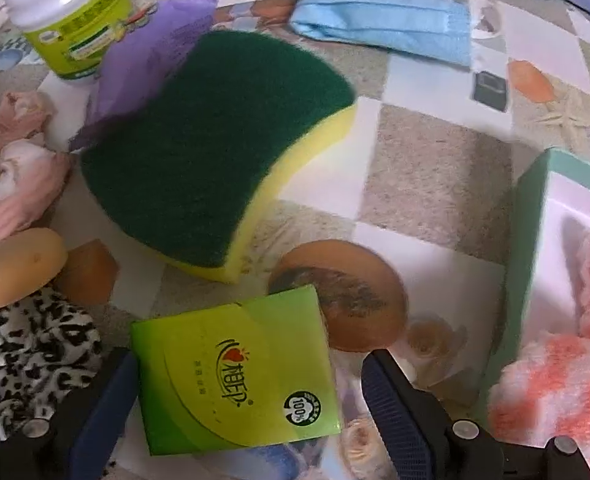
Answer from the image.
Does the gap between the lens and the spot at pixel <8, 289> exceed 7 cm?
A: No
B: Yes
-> B
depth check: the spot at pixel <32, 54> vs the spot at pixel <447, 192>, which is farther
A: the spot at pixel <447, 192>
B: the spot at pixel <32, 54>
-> B
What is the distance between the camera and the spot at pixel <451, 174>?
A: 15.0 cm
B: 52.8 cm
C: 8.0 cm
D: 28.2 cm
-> A
